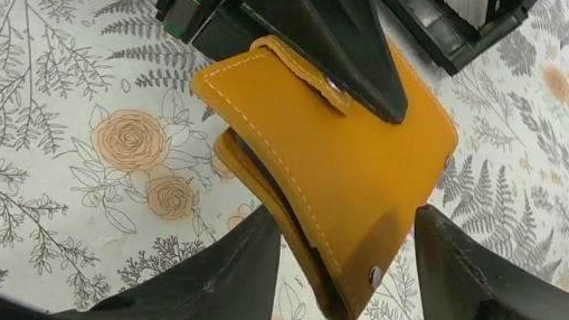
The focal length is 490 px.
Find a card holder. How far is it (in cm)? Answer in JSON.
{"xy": [340, 170], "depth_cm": 15.5}
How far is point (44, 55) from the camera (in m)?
0.28
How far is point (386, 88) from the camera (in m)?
0.18
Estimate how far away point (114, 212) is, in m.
0.27
